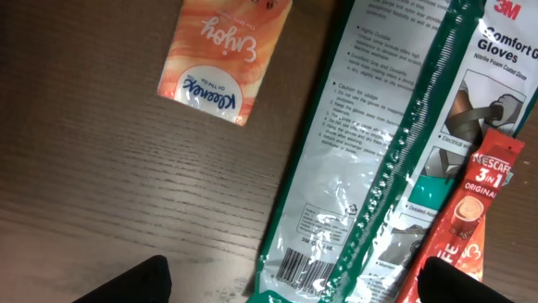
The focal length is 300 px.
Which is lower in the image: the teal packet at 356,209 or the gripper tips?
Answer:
The gripper tips.
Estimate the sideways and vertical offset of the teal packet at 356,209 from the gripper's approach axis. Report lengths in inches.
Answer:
Right 1.7 in / down 1.6 in.
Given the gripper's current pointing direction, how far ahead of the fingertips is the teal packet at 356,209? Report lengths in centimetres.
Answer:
About 9.7 cm.
